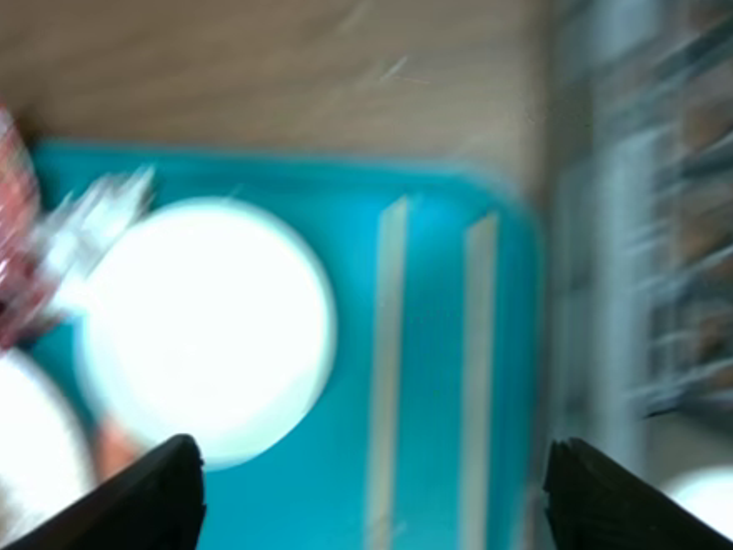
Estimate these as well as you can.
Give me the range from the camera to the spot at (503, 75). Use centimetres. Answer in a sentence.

The spot at (503, 75) appears at a camera distance of 27.9 cm.

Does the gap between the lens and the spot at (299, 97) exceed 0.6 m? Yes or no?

No

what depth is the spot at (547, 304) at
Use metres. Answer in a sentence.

The distance between the lens and the spot at (547, 304) is 0.276 m.

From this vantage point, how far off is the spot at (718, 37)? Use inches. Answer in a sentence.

Seen from the camera, the spot at (718, 37) lies at a depth of 9.9 in.

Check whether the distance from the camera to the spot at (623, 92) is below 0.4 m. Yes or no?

Yes

